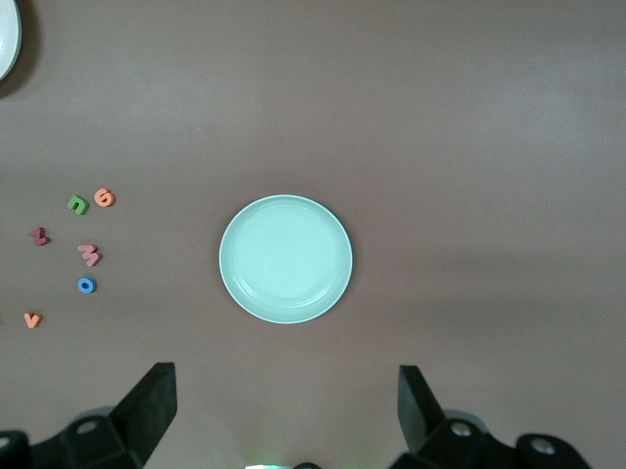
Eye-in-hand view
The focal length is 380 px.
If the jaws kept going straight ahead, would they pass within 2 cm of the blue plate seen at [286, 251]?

no

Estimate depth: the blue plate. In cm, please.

58.1

